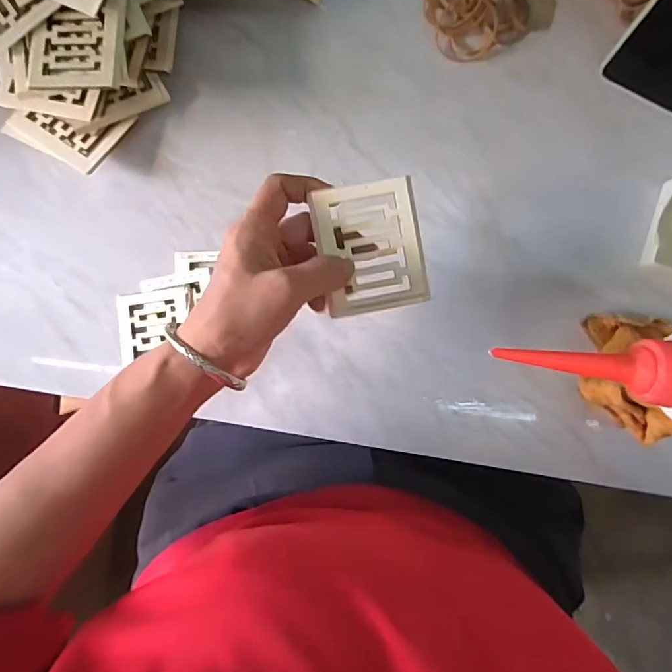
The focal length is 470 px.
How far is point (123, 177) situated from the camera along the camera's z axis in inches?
15.35

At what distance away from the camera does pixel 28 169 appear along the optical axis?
0.393 m

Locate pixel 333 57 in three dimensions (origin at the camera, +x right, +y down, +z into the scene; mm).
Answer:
(-2, -242, 390)

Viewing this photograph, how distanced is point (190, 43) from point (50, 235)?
0.670ft

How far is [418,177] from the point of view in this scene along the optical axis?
0.385m

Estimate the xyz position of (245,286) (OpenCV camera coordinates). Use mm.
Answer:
(-49, -27, 251)

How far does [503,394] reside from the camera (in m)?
0.385

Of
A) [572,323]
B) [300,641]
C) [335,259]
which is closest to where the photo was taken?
[300,641]

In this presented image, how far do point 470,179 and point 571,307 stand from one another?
131 millimetres

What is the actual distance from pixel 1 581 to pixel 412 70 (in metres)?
0.447

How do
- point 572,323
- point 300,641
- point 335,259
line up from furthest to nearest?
point 572,323, point 335,259, point 300,641

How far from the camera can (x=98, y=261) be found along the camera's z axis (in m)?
0.397

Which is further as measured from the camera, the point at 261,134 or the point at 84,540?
the point at 261,134

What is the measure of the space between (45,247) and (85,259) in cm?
3.8

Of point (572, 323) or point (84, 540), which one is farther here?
point (572, 323)

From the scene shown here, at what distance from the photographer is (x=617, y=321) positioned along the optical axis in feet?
1.200

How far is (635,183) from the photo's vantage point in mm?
381

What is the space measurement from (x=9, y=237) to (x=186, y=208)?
0.156 m

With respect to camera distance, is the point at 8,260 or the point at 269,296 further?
the point at 8,260

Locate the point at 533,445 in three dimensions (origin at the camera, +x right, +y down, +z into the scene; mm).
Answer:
(158, 85, 386)

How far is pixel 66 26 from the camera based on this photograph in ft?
1.047

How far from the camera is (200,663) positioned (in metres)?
0.211

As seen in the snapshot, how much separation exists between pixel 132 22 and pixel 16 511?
0.330 m
